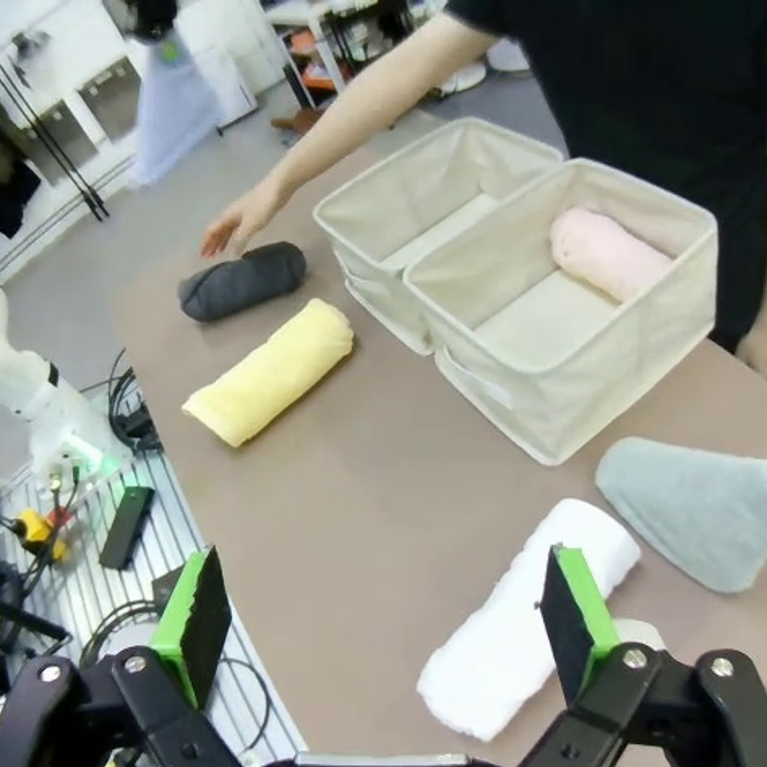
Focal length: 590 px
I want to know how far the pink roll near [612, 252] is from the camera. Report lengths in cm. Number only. 61.4
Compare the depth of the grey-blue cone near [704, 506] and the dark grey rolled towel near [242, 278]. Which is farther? dark grey rolled towel
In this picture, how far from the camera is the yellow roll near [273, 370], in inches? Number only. 28.0
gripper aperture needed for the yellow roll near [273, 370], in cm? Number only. 8.2
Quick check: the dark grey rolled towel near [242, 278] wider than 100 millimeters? No
